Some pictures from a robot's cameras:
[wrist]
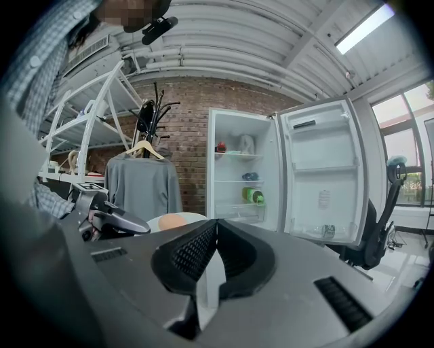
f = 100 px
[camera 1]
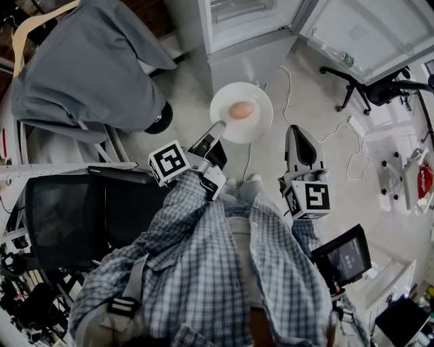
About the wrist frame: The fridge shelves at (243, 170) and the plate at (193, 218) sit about 88.9 cm from each other.
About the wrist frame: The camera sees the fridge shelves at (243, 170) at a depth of 102.6 cm.
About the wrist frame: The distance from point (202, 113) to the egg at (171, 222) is 128.8 cm.
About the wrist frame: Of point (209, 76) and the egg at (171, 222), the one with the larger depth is point (209, 76).
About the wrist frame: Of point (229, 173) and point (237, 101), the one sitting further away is point (237, 101).
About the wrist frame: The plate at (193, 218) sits 20.6 cm from the camera.
